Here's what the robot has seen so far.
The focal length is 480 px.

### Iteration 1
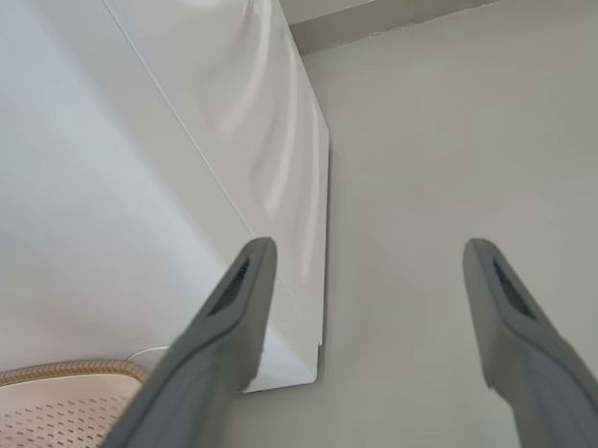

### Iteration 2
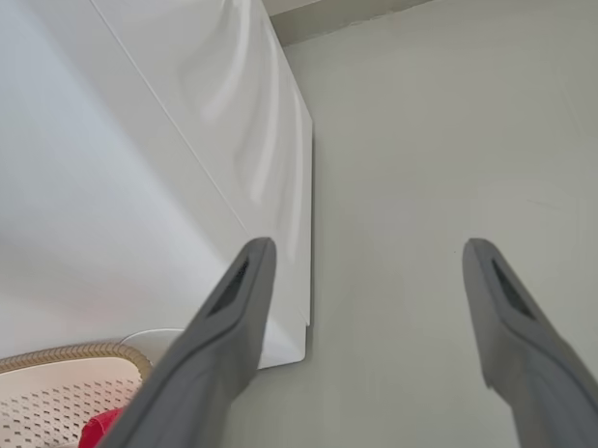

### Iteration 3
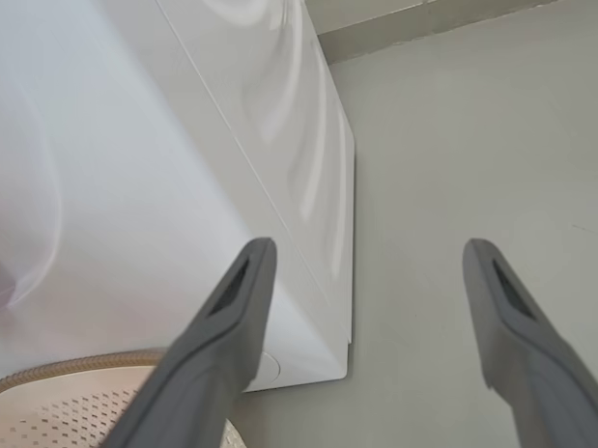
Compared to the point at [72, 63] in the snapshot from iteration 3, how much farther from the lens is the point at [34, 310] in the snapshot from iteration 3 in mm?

188

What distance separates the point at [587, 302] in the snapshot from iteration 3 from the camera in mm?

457

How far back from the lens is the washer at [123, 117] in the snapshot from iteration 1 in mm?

259

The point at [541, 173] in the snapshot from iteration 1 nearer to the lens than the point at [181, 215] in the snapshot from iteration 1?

No

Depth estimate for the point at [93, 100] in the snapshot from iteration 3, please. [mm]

271

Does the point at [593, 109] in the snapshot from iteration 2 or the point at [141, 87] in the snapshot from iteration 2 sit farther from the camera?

point at [593, 109] in the snapshot from iteration 2

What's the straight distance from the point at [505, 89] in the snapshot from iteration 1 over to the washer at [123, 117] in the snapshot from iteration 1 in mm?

605

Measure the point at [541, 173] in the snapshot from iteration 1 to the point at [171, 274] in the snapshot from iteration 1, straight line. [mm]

447

